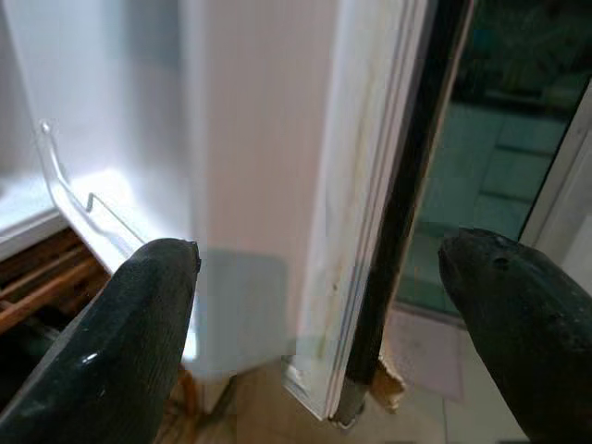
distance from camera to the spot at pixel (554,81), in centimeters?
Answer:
About 104.0 centimeters from the camera.
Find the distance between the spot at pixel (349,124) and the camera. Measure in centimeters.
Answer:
Estimated at 13.9 centimeters.
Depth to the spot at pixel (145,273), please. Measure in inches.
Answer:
Looks like 2.9 inches.
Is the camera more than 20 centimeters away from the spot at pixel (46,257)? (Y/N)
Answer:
Y
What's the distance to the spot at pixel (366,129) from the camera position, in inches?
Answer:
Its depth is about 5.2 inches.
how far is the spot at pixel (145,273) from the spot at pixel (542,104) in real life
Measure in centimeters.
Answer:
That's roughly 128.2 centimeters.
